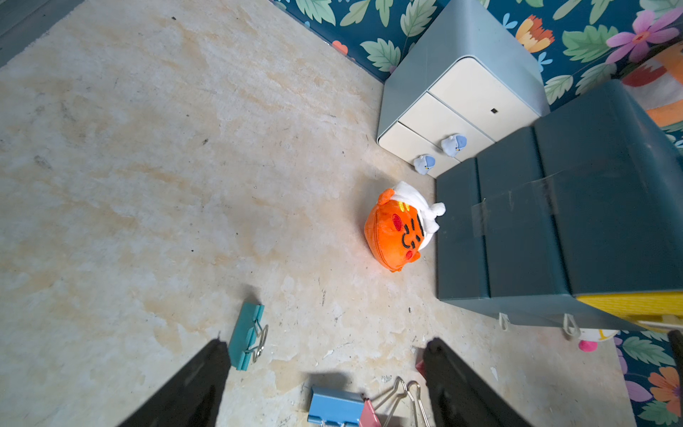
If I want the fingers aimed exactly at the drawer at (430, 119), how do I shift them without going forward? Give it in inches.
Adjust 5 inches right and 2 inches up.
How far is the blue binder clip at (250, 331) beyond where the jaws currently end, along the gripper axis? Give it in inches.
Approximately 3 inches.
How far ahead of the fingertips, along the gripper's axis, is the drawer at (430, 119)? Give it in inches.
The drawer at (430, 119): 12 inches.
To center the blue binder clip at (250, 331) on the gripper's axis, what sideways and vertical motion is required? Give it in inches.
Move the gripper 3 inches left and 4 inches down.
